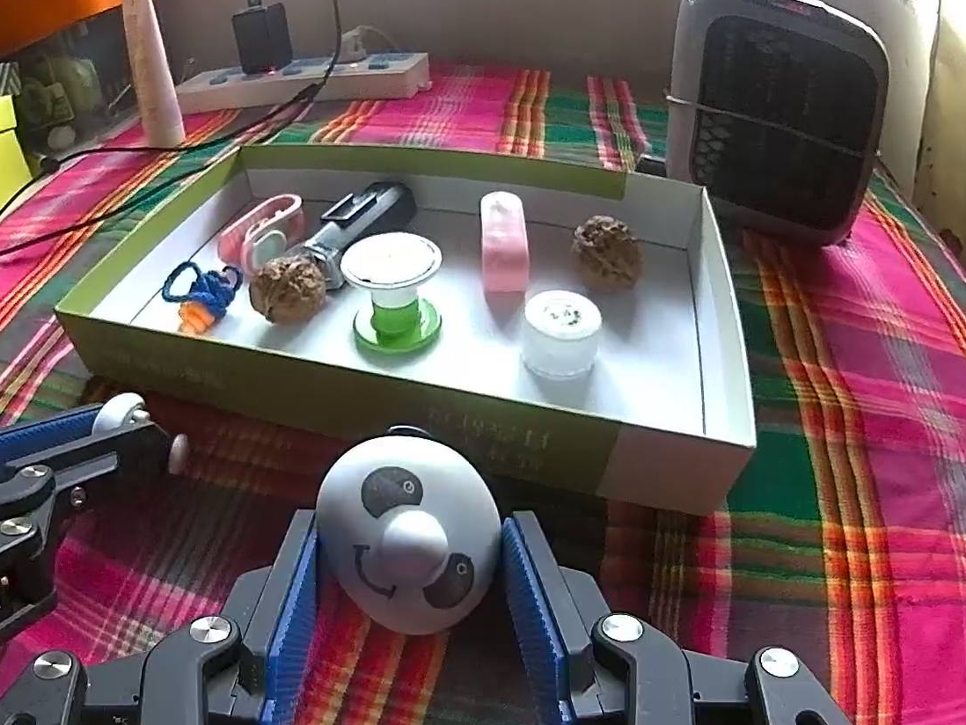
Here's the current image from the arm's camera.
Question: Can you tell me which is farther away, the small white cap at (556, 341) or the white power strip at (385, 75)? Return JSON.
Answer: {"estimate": "white power strip"}

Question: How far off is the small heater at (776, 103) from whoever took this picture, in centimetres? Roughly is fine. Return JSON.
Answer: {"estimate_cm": 19}

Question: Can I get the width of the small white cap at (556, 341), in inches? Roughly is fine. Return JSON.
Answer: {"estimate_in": 1}

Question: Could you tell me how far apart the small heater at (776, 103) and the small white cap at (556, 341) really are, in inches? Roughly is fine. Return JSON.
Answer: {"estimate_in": 7}

